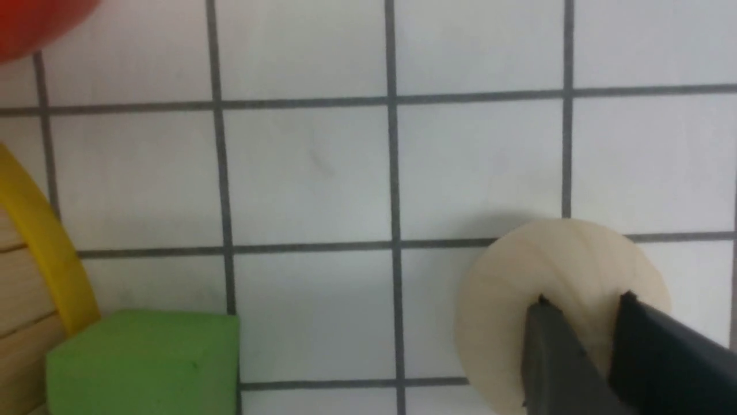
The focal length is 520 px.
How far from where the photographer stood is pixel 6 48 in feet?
0.364

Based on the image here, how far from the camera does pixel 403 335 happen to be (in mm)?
153

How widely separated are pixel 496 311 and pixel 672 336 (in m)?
0.039

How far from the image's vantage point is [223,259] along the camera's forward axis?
0.495 ft

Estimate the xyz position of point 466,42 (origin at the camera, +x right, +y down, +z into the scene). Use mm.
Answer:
(24, -48, 143)

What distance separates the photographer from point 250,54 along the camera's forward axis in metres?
0.144

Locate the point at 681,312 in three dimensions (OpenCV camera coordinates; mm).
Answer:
(87, 27, 151)

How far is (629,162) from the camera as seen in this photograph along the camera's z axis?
0.147 m

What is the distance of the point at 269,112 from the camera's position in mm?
146

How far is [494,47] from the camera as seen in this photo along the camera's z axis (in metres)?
0.143

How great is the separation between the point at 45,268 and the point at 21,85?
5.2cm

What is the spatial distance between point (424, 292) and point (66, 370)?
9.1 centimetres

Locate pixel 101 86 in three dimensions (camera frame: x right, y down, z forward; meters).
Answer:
(-0.077, -0.036, 0.146)

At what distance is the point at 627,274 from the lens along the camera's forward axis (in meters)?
0.118

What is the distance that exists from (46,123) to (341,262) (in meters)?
0.091

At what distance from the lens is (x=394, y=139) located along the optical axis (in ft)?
0.481

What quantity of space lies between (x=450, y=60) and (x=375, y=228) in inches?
2.01

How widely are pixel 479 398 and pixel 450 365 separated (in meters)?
0.013
